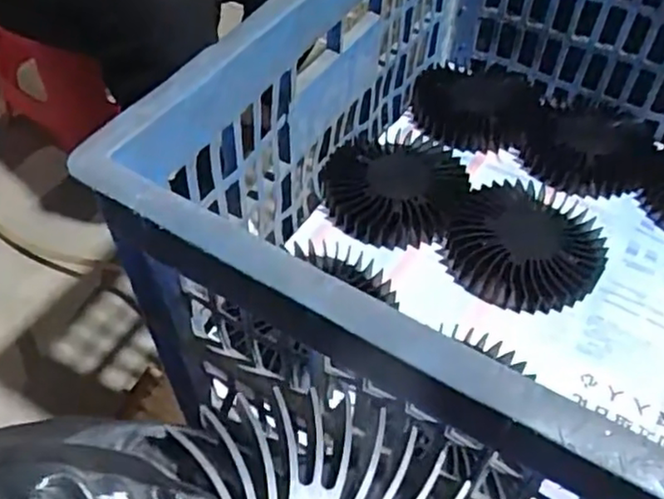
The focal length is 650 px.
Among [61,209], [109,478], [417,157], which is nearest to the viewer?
[109,478]

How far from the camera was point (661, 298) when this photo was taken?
0.64 m

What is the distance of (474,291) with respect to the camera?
0.65 metres

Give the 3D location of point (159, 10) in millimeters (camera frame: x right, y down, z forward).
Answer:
(-178, -248, 683)

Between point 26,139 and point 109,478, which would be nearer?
point 109,478

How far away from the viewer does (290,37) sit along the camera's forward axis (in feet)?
1.72

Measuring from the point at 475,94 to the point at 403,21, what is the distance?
0.478 feet

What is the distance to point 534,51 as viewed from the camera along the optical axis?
811 millimetres

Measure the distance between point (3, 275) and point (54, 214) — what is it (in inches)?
4.97

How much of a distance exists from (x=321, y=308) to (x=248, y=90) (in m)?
0.23

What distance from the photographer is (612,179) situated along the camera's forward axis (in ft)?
2.39

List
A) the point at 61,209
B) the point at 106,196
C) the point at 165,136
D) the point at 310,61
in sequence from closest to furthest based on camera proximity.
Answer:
the point at 106,196
the point at 165,136
the point at 310,61
the point at 61,209

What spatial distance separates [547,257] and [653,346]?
12.7 centimetres

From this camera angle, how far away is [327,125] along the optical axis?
0.69 m

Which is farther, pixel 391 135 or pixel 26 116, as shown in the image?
pixel 26 116

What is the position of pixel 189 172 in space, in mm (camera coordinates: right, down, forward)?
(-101, -55, 469)

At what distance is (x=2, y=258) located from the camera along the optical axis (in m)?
1.01

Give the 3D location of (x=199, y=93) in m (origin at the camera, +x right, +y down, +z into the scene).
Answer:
(-0.090, -0.106, 0.449)

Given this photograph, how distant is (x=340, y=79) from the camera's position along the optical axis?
0.65 m

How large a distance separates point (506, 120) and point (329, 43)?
26.0 centimetres

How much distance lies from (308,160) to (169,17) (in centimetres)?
20.8

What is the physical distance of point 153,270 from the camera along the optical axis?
0.46m

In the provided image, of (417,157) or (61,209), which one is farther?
(61,209)
